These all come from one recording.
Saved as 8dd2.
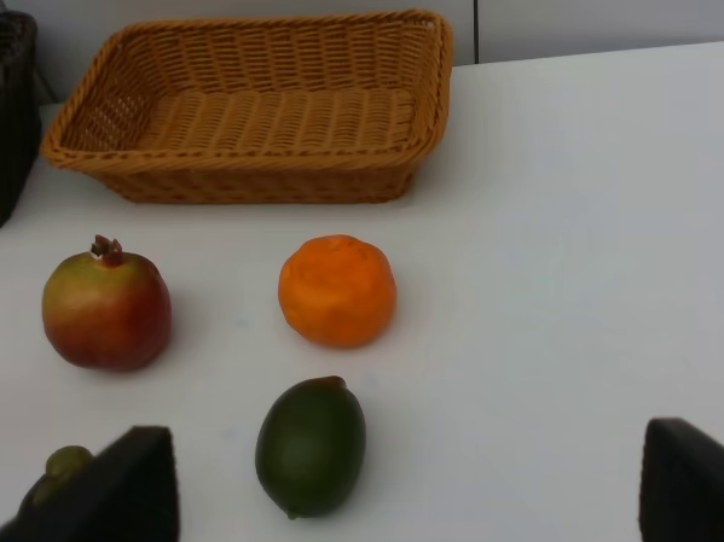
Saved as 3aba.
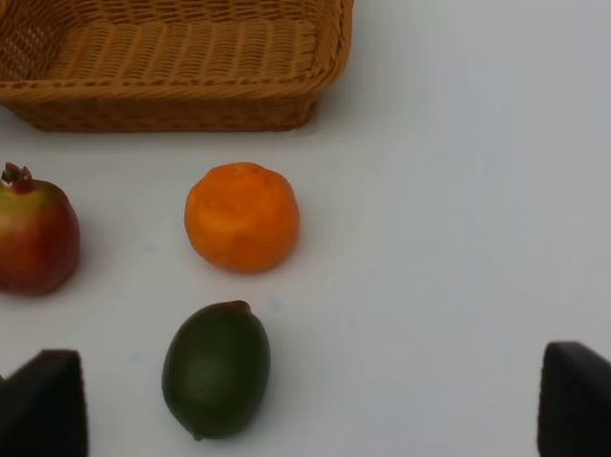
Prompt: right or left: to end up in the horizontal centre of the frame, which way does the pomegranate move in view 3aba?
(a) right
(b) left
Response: a

